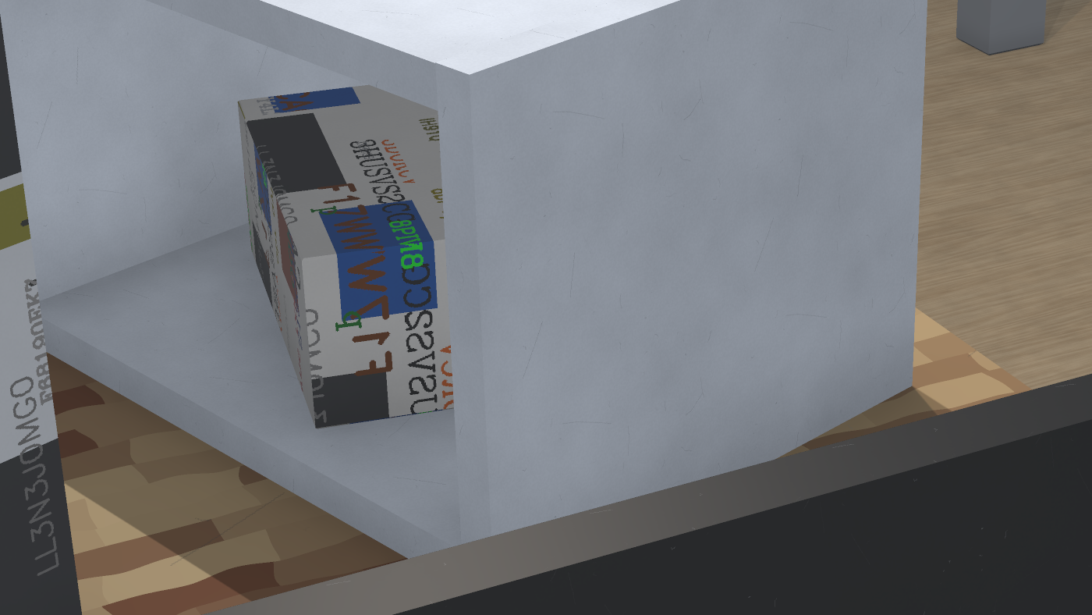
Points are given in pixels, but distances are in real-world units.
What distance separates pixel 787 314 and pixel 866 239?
4.2 centimetres

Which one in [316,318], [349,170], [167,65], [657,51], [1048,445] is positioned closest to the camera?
[1048,445]

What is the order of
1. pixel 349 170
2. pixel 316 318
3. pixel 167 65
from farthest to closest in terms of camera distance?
pixel 167 65, pixel 349 170, pixel 316 318

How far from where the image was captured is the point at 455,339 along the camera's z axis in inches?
28.51

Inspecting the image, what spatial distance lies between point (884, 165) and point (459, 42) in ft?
0.619

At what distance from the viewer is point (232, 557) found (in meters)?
0.788

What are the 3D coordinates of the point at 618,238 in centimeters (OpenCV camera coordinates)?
(2.2, -2.1, 74.3)

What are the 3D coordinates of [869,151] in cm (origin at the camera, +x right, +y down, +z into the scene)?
(10.9, -5.2, 81.8)

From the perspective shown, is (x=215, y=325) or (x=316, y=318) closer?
(x=316, y=318)

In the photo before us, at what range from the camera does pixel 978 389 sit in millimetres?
874

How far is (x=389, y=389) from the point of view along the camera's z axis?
83.3 cm

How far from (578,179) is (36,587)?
0.649ft

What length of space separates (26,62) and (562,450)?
0.276 metres

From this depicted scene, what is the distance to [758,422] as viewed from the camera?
0.821m

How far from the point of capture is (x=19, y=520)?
694 mm

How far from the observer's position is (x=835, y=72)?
2.598 feet

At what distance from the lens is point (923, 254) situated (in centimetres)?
294.8

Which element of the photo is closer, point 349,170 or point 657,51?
point 657,51

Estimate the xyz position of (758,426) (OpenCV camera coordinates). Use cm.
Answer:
(7.2, 4.0, 82.2)

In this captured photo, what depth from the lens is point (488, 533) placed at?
2.443ft

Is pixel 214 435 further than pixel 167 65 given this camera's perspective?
No

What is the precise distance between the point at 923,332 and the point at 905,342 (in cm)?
5.1

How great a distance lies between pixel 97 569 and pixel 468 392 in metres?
0.146
